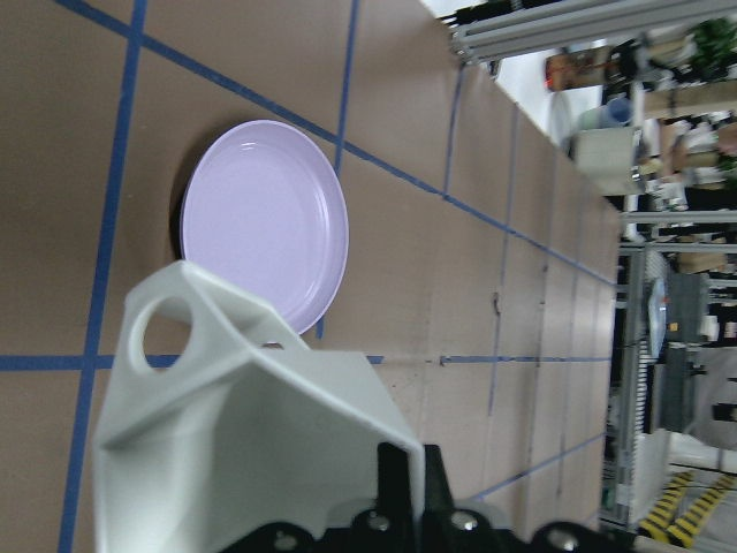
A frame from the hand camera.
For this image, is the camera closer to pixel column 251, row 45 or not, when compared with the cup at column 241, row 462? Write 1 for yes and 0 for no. 0
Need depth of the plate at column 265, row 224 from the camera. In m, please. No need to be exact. 0.49 metres
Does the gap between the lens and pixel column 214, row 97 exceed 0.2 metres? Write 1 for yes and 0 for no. 1
